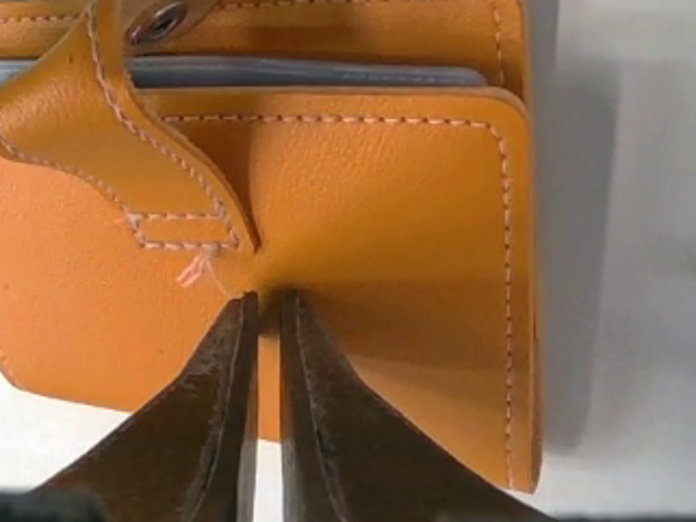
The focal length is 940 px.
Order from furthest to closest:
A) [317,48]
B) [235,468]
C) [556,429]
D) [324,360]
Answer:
[556,429]
[317,48]
[324,360]
[235,468]

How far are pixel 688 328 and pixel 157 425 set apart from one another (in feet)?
0.28

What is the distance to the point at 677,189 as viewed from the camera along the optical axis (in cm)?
13.3

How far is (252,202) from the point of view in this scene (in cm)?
13.4

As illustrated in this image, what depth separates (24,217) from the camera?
0.504 feet

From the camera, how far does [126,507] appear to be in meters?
0.07

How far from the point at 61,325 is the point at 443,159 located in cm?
8.2

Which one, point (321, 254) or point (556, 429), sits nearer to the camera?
point (321, 254)

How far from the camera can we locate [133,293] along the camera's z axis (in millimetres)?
155

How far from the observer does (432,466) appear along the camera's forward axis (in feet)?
0.28

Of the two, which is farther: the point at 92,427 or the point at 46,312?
the point at 92,427

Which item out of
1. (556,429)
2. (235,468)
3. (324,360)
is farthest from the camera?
(556,429)

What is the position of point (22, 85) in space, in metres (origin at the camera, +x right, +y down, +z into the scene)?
(-0.040, -0.022, 0.112)

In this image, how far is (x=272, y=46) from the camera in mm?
138

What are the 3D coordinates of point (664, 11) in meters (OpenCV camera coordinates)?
(0.041, -0.032, 0.122)

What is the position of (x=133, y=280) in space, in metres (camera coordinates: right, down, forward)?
(-0.036, 0.003, 0.153)

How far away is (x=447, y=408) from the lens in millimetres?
149

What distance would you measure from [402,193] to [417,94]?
15 mm

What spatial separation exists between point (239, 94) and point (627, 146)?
0.05 metres

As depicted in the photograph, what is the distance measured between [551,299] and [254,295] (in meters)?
0.05

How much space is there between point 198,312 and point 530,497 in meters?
0.07

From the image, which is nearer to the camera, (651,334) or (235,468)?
(235,468)

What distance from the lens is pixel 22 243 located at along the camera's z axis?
0.515 feet
